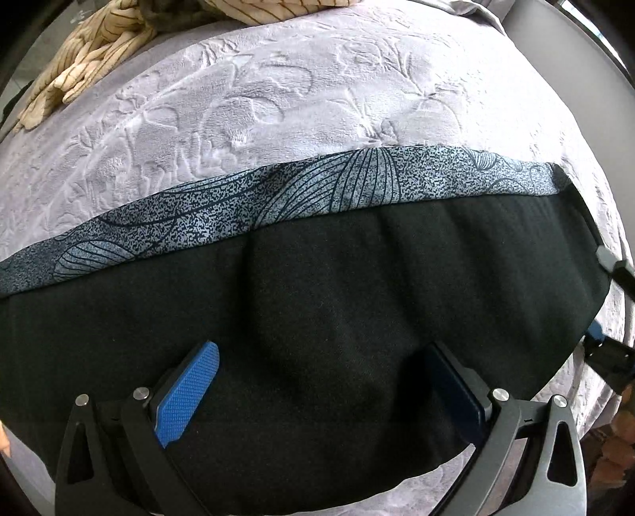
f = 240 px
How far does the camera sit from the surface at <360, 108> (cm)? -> 15.2 cm
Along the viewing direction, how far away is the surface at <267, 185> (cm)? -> 12.1 cm
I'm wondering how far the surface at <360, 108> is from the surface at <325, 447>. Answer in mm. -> 209 mm
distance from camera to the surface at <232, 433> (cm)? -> 8.6 cm
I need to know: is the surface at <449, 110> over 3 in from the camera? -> Yes
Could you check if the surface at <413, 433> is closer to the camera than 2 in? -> No
